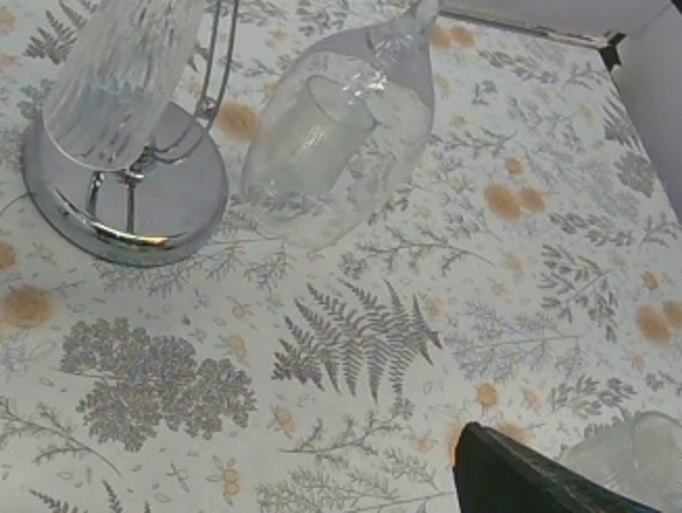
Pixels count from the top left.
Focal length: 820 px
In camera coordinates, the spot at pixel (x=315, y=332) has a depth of 59.3cm.
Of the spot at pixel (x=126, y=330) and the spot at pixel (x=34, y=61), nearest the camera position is the spot at pixel (x=126, y=330).
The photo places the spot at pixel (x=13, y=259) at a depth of 50.1cm.
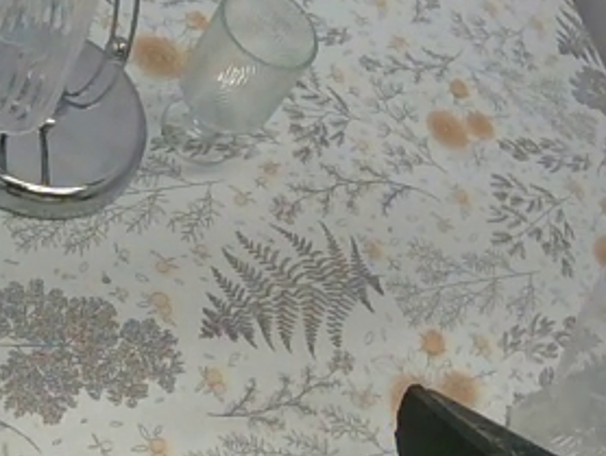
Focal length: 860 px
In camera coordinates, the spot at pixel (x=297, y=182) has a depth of 64.8cm.
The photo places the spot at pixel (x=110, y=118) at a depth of 56.5cm.
